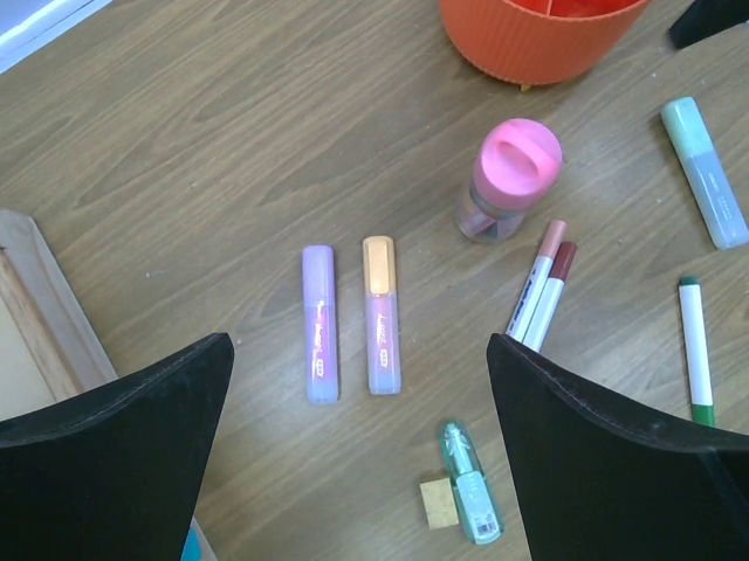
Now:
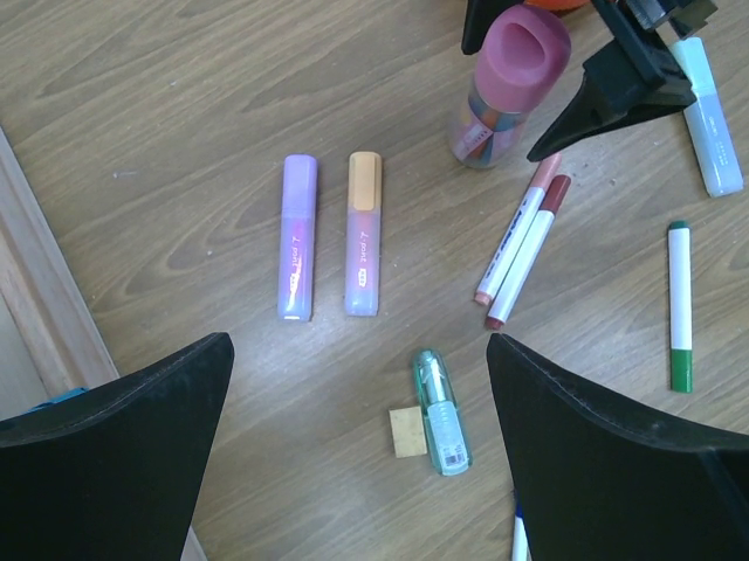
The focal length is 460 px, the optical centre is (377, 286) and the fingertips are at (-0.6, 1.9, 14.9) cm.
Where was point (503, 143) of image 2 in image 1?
[507, 225]
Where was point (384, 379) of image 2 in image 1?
[412, 452]
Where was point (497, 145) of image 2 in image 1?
[502, 227]
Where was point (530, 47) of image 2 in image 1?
[523, 161]
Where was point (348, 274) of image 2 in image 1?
[370, 355]
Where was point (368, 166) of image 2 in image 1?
[380, 251]
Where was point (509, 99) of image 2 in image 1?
[507, 203]
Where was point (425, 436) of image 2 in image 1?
[456, 506]
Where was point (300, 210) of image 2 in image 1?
[320, 298]
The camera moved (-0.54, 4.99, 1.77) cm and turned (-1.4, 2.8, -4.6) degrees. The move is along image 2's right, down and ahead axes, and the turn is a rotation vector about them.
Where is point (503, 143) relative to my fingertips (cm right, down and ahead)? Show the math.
In image 1: (507, 225)
Lens distortion: small
Corrected for the turn = (507, 225) rotated by (1.4, -2.8, 4.6) degrees = (488, 224)
Parallax in y = 224 - 143 = 81 px
Pixels from centre = 224 - 286 = -62 px
Depth = (focal length * move down - pixels from centre * move ahead) / parallax = (460 * 4.99 - (-62) * 1.77) / 81 = (2295.4 - (-109.74)) / 81 = 2405.14 / 81 = 29.7 cm
Right of the camera = (x - centre x) * depth / focal length = (503 - 377) * 29.7 / 460 = 8.1 cm
Down from the camera = (y - centre y) * depth / focal length = (143 - 286) * 29.7 / 460 = -9.2 cm
Offset = (right, down, depth) - fingertips = (8.1, -9.2, 29.7) - (-0.6, 1.9, 14.9) = (8.7, -11.1, 14.8) cm
Between the fingers? no
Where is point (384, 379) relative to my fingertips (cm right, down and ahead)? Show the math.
In image 1: (412, 452)
Lens distortion: small
Corrected for the turn = (412, 452) rotated by (1.4, -2.8, 4.6) degrees = (376, 440)
Parallax in y = 440 - 379 = 61 px
Pixels from centre = 440 - 286 = 154 px
Depth = (focal length * move down - pixels from centre * move ahead) / parallax = (460 * 4.99 - 154 * 1.77) / 61 = (2295.4 - 272.58) / 61 = 2022.82 / 61 = 33.2 cm
Right of the camera = (x - centre x) * depth / focal length = (384 - 377) * 33.2 / 460 = 0.5 cm
Down from the camera = (y - centre y) * depth / focal length = (379 - 286) * 33.2 / 460 = 6.7 cm
Offset = (right, down, depth) - fingertips = (0.5, 6.7, 33.2) - (-0.6, 1.9, 14.9) = (1.1, 4.8, 18.3) cm
Between the fingers? no
